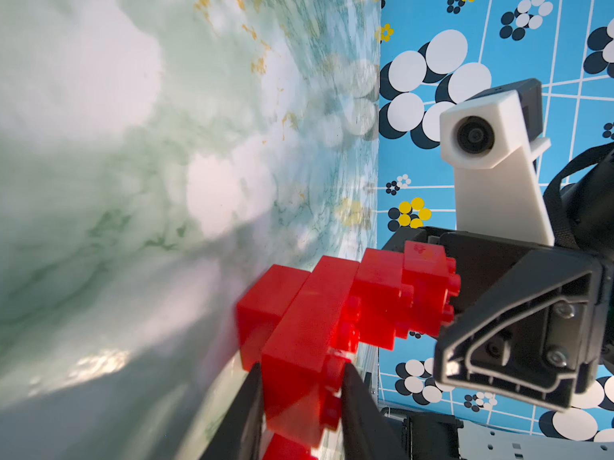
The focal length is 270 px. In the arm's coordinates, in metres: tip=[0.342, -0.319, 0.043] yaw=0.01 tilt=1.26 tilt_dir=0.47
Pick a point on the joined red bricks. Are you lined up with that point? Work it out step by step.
Joined red bricks: pixel (321, 316)
Going straight down, the gripper lands at: (229, 364)
Error right in the image ≈ 0.006 m
Error up in the image ≈ 0.020 m
Image right, in the arm's axes = (cos(yaw), sin(yaw)) = (cos(0.01), sin(0.01)) = (1.000, 0.010)
Image up, in the arm's axes = (-sin(yaw), cos(yaw)) = (-0.010, 1.000)
Move = error right * image right + error up * image up = 0.006 * (1.000, 0.010) + 0.020 * (-0.010, 1.000) = (0.006, 0.020) m
Goal = tip + move = (0.342, -0.319) + (0.006, 0.020) = (0.348, -0.299) m
Length of the move = sqrt(0.006^2 + 0.020^2) = 0.021 m
Lined up (within 0.02 m)? 0.021 >= 0.02, so no
